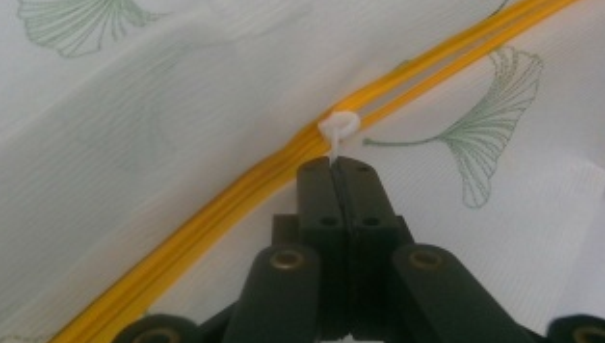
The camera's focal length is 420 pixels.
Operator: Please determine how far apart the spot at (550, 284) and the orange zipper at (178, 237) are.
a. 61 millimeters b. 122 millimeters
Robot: b
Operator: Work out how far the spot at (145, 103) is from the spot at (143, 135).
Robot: 8 millimeters
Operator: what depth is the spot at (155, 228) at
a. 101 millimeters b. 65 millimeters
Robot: a
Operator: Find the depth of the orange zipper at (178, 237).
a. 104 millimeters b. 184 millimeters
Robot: a
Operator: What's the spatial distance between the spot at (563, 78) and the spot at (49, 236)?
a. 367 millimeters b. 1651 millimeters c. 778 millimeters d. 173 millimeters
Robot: d
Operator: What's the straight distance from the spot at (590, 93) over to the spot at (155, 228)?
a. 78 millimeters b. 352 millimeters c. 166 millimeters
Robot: c
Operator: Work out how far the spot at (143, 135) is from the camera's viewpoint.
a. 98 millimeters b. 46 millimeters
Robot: a
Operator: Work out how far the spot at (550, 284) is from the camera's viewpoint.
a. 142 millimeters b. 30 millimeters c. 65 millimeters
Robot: a
